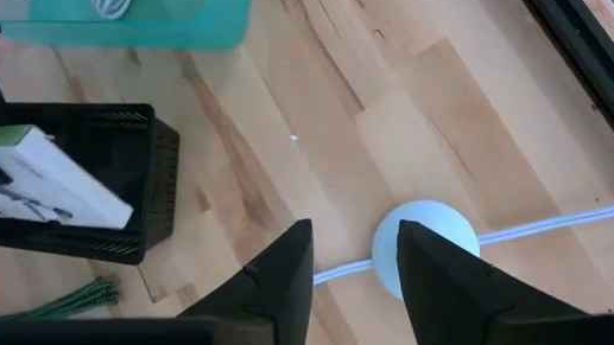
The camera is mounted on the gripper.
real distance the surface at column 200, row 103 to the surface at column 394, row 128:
6.3 in
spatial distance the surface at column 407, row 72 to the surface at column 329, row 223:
4.8 in
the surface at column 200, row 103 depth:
12.7 in
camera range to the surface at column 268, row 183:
11.9 in
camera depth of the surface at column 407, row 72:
10.8 in
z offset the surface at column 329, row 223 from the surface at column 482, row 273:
8.4 in
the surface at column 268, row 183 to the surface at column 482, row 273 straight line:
9.4 in
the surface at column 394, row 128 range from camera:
10.8 in
